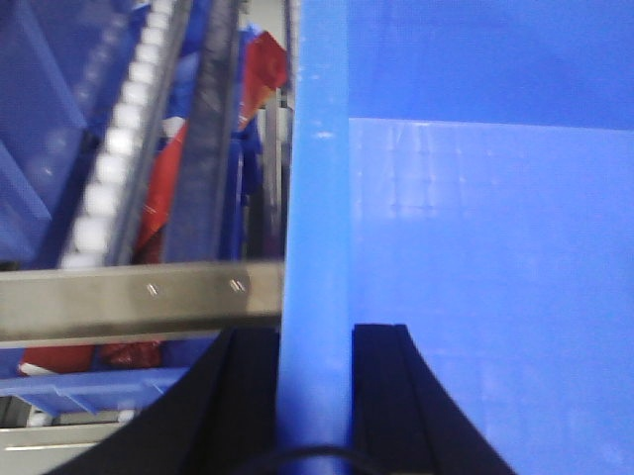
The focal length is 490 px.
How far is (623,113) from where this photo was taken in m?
0.32

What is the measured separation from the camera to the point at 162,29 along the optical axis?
0.61 meters

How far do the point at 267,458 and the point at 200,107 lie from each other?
439 millimetres

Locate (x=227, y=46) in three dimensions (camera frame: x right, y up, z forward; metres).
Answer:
(-0.090, 0.197, 0.569)

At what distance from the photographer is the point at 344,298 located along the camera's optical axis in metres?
0.11

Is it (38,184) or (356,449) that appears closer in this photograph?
(356,449)

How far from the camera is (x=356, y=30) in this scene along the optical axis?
0.914 ft

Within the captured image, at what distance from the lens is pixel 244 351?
10.1 centimetres

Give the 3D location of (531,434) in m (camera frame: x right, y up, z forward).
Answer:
(0.110, -0.107, 0.239)

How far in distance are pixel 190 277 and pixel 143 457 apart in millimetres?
288

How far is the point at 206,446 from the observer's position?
0.08 meters

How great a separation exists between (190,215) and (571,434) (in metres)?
0.29

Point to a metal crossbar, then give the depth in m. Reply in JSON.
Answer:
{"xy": [140, 297], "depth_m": 0.357}

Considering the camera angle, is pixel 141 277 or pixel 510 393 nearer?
pixel 510 393

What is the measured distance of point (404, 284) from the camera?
285 mm

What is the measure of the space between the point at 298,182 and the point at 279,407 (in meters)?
0.06

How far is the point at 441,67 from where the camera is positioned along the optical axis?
11.50 inches

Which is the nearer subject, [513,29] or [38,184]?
[513,29]
